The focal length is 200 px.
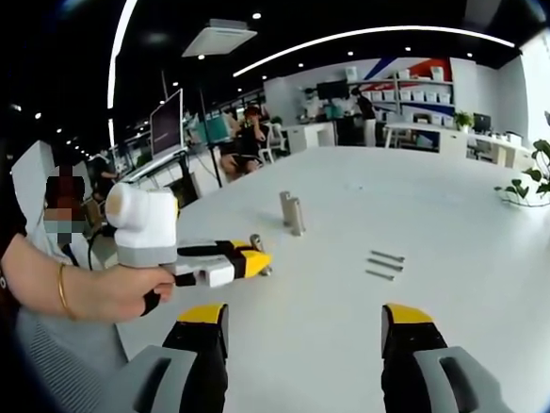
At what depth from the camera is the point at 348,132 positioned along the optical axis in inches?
155.12

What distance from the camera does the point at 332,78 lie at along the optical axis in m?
4.67

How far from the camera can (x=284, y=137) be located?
378.6 cm

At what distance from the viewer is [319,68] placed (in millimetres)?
4712

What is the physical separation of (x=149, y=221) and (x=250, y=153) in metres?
2.45

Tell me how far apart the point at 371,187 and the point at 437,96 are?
5092mm

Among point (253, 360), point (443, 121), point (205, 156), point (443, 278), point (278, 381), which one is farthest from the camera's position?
point (443, 121)

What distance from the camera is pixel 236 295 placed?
0.24 meters

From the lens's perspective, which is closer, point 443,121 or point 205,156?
point 205,156

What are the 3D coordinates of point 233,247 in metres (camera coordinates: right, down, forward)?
(-0.054, 0.052, 0.249)

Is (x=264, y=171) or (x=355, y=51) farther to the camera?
(x=355, y=51)

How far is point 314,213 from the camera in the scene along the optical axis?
1.338 ft

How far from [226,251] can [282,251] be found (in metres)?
0.11

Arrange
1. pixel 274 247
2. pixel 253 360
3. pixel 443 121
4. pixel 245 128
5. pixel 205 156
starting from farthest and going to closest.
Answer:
pixel 443 121
pixel 245 128
pixel 205 156
pixel 274 247
pixel 253 360

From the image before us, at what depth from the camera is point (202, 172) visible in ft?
6.92

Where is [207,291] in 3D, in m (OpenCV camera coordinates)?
(-0.100, 0.121, 0.259)

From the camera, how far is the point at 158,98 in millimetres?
3870

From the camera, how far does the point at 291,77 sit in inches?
200.84

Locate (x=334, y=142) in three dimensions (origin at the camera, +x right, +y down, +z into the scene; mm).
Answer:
(1208, -1329, 3857)

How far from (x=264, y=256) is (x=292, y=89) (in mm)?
6040

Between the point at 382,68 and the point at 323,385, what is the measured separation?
242.36 inches

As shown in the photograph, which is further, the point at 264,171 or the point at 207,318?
the point at 264,171

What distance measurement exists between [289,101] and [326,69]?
1.49 meters
